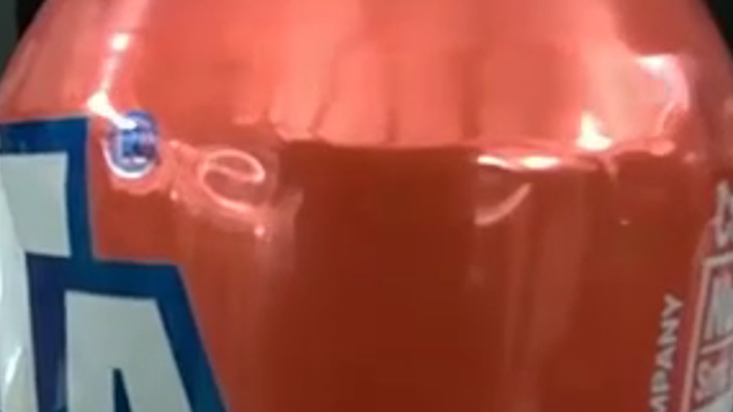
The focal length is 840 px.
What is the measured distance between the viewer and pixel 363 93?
5.7cm

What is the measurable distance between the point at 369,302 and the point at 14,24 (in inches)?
1.84

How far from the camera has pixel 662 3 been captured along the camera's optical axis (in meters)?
0.065

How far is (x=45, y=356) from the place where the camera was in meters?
0.063

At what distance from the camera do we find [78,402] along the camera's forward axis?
0.202 feet

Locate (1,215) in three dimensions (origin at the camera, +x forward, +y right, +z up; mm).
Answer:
(64, -30, -1)

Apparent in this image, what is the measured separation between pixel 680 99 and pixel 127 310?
0.137ft

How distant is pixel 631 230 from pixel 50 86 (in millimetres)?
43

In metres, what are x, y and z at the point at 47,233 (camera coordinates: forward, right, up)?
(0.061, -0.025, -0.002)

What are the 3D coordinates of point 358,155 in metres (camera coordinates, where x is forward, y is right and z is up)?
(0.055, -0.001, 0.003)

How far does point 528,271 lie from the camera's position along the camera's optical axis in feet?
0.189

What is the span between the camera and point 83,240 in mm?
60

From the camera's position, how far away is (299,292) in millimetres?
57

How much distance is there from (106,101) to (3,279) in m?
0.019

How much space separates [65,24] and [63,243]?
17mm

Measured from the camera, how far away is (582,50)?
0.199 ft

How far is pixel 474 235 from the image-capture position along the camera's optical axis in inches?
2.23
